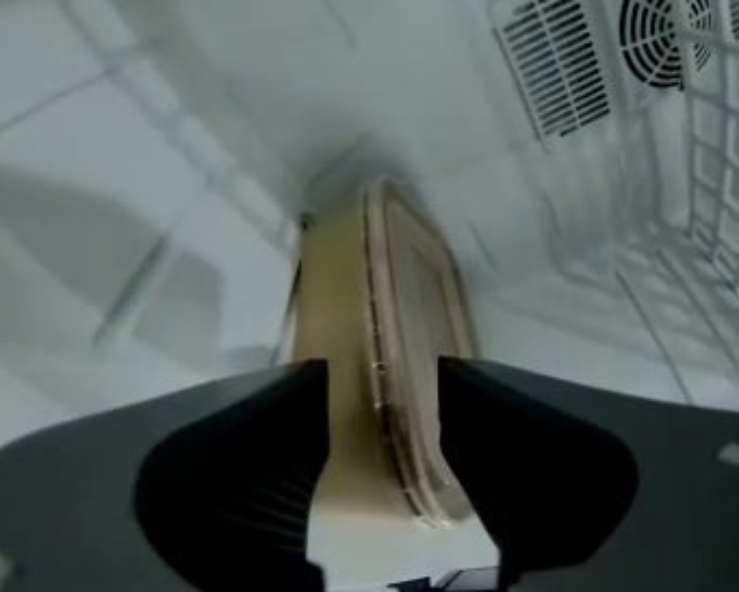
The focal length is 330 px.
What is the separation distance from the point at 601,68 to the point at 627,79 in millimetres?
21

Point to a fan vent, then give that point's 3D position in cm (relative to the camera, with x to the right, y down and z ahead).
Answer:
[662, 18], at (16.9, -14.4, 9.9)

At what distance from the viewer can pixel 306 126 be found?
16.6 cm

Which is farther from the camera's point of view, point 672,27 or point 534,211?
point 534,211

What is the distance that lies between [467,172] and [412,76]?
0.235ft

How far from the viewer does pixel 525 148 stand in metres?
0.175

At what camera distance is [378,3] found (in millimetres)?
115

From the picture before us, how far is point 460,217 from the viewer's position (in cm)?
22.0

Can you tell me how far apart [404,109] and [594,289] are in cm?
21.6

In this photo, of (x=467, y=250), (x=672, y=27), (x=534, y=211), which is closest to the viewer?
(x=672, y=27)

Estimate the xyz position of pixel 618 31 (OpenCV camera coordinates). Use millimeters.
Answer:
(140, -136, 111)

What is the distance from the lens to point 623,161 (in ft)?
0.577

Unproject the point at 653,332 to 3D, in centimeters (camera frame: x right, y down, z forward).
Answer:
(20.4, 3.9, 19.8)

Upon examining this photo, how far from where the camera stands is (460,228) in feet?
0.746

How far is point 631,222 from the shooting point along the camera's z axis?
0.217 meters

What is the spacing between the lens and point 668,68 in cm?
12.1

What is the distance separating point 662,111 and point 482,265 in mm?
175

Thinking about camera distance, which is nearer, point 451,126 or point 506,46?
point 506,46
